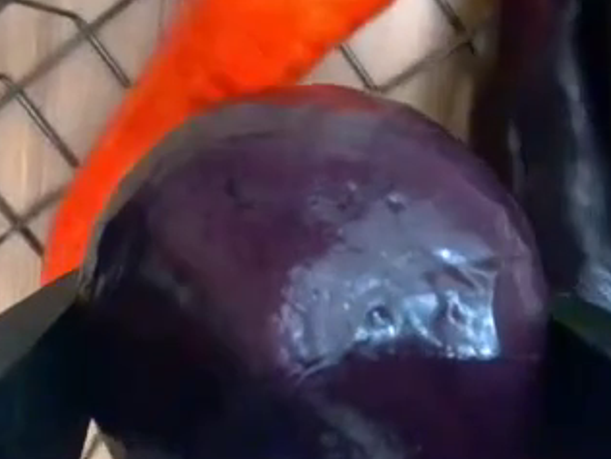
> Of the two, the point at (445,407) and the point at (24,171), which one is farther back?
Farther: the point at (24,171)
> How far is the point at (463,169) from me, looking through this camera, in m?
Looks like 0.081 meters.
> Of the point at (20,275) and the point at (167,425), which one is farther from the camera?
Looks like the point at (20,275).
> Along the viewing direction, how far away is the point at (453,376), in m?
That's 0.074 meters.
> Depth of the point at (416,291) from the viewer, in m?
0.072 meters or so.
